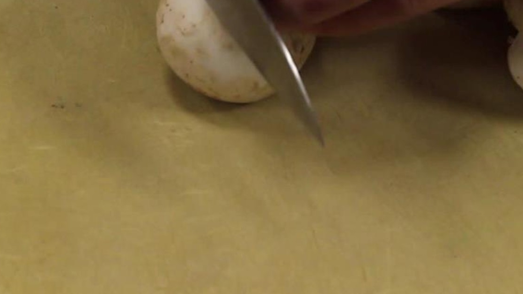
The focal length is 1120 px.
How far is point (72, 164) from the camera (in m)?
0.34
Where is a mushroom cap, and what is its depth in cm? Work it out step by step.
Pixel: (210, 45)
Edge pixels: (159, 7), (272, 91)
Size in pixels = sqrt((272 - 159)^2 + (91 - 7)^2) = 141 px
Real size: about 4.2 cm
Depth = focal length * real size / size in pixels = 1120 * 4.2 / 141 = 33.4 cm
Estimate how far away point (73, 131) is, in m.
0.34
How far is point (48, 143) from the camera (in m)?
0.34
